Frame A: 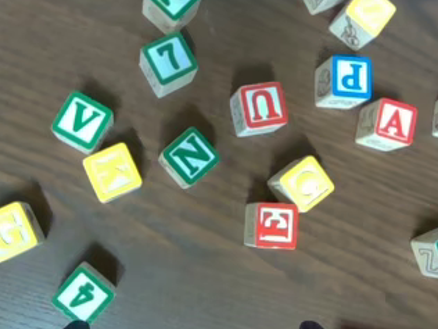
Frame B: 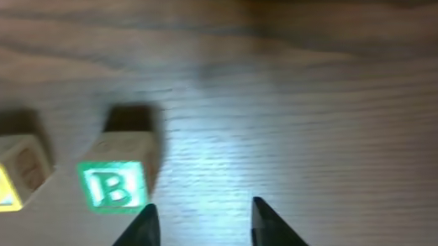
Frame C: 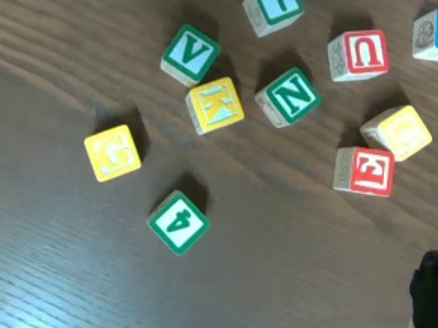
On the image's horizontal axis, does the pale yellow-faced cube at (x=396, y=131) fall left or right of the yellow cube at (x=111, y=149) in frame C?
right
